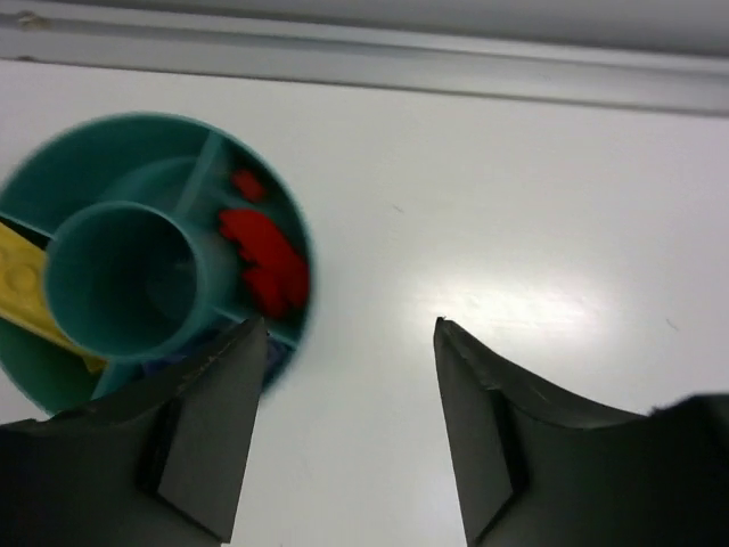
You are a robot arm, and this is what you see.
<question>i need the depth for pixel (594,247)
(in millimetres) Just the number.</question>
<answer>318</answer>
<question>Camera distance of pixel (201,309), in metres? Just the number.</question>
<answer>0.185</answer>
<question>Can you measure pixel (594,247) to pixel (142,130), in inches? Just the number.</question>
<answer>11.6</answer>
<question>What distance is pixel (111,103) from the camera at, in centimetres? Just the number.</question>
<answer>29.0</answer>
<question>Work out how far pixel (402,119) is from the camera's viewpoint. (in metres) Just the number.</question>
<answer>0.306</answer>
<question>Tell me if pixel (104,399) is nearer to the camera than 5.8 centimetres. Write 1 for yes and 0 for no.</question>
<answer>0</answer>
